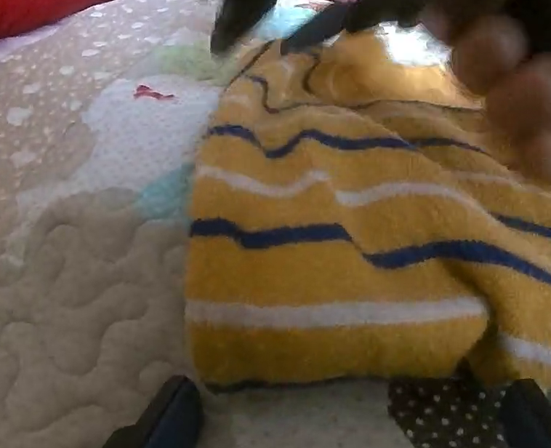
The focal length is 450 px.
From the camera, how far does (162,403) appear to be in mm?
92

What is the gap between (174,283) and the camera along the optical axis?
0.460 ft

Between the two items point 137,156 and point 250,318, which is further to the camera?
point 137,156

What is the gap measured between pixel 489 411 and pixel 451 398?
1.3cm

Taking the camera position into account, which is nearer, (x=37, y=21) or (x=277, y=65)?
(x=277, y=65)

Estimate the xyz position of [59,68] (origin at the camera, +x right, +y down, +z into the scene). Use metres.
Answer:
(-0.150, -0.106, 0.267)

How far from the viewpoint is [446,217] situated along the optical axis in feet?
0.360

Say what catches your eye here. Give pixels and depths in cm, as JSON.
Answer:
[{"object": "quilted bed cover", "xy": [30, 225], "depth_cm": 15.2}]

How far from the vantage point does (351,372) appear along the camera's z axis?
10.2cm

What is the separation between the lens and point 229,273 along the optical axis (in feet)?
0.341

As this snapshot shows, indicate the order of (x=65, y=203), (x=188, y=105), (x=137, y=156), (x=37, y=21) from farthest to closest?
(x=37, y=21), (x=188, y=105), (x=137, y=156), (x=65, y=203)

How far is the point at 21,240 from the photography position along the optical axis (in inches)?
5.73

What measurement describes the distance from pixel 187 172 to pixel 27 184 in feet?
0.237

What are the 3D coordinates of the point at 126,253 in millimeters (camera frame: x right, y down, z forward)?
(-52, 9, 148)

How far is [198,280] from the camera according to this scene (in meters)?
0.103

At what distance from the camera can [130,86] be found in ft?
0.839

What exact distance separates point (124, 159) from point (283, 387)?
0.129 meters

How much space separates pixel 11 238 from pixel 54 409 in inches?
2.95
